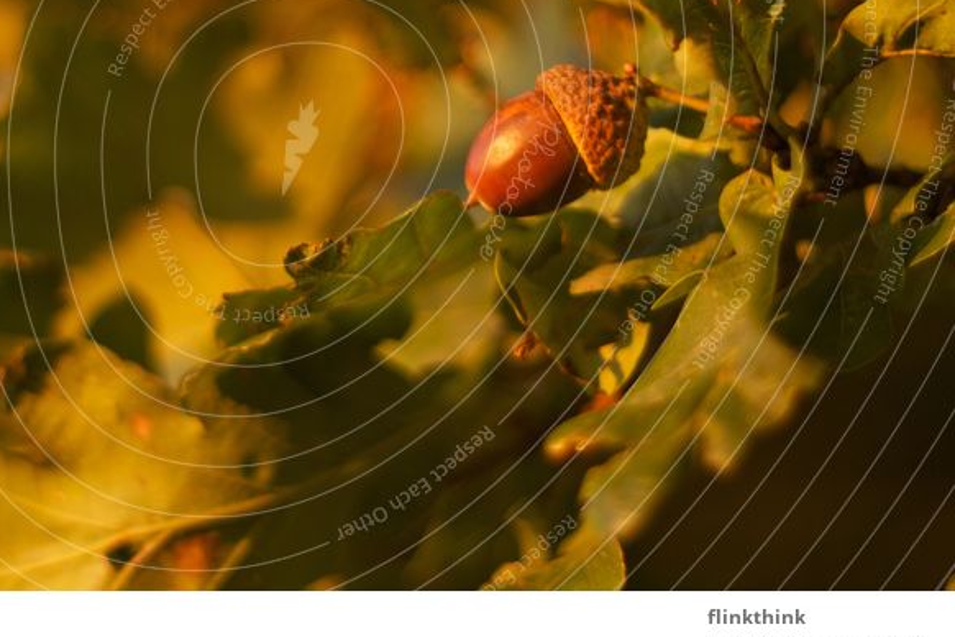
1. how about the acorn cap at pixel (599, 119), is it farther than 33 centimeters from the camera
no
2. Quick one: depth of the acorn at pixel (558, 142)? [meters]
0.250 meters
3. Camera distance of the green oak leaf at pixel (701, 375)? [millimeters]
258 millimeters
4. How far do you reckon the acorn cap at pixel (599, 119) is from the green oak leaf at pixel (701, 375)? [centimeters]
3.8 centimeters
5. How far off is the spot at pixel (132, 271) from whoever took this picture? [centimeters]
26.4 centimeters
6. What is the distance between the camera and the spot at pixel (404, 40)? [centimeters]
26.4 centimeters
